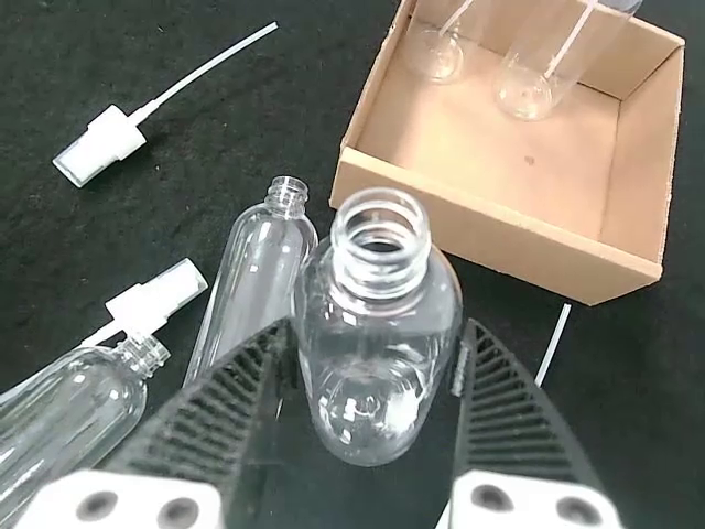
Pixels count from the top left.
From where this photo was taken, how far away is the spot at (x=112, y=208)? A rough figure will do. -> 0.24 meters
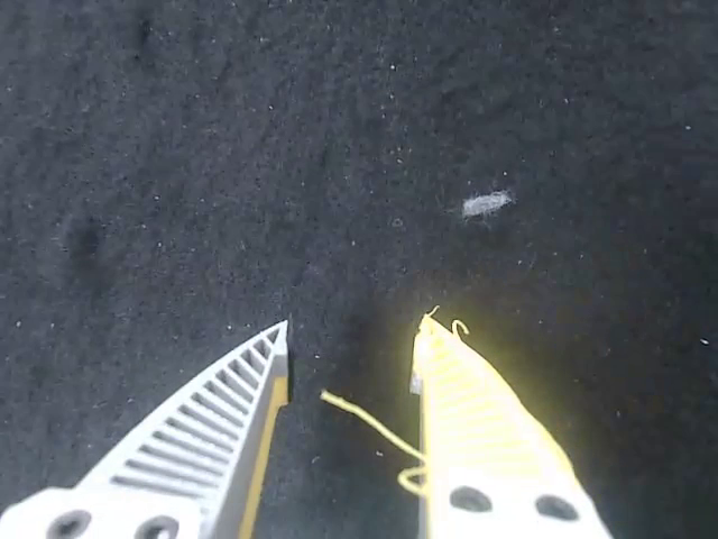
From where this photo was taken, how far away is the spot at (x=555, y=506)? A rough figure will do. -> 0.08 meters
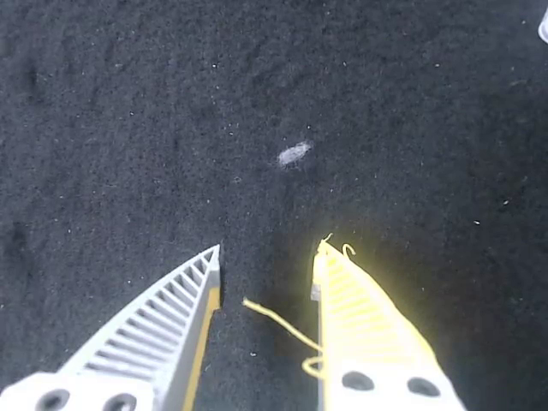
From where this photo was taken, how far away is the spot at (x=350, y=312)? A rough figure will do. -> 0.10 meters
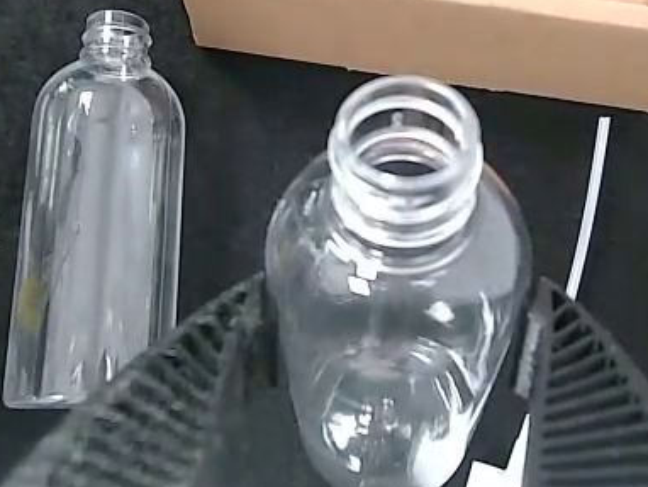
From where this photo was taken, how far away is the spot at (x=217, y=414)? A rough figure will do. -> 0.11 meters
